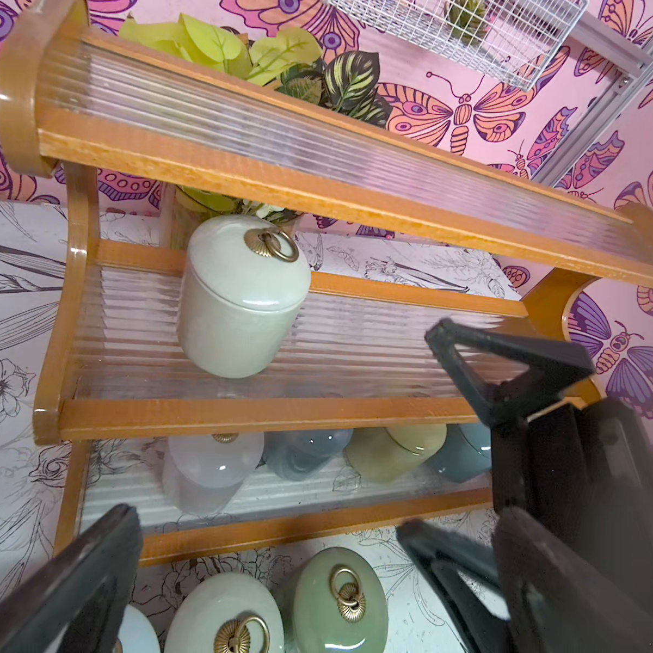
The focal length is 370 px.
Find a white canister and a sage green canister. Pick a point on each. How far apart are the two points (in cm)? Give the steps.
White canister: at (247, 273), depth: about 19.8 cm
Sage green canister: at (331, 599), depth: about 25.4 cm
Offset across the image: about 21.2 cm
Depth offset = 25.4 - 19.8 = 5.6 cm
Distance = sqrt(offset across the image^2 + depth offset^2) = sqrt(21.2^2 + 5.6^2) = 21.9 cm
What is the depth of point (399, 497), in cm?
41.2
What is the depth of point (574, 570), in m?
0.07
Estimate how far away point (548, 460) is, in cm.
18.4
